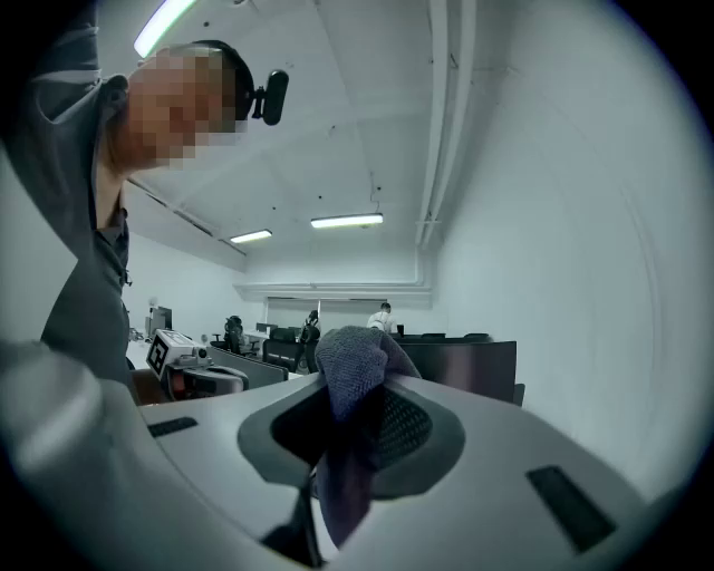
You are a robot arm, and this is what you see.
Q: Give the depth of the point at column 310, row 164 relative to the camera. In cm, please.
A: Maybe 213 cm.
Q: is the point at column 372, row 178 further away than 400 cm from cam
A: No.
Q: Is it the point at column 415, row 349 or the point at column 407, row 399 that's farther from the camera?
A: That's the point at column 415, row 349.
